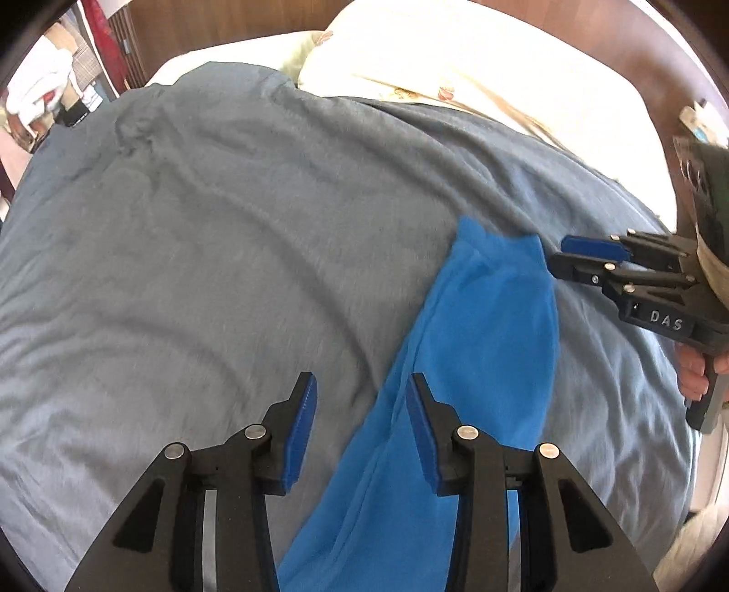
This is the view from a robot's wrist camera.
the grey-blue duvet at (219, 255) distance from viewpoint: 9 in
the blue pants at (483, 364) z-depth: 7 in
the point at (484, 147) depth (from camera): 9 in
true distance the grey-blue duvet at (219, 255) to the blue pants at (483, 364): 9 in
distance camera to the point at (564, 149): 10 in
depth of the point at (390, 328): 8 in
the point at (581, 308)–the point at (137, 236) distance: 18 in
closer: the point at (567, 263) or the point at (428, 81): The point at (567, 263)
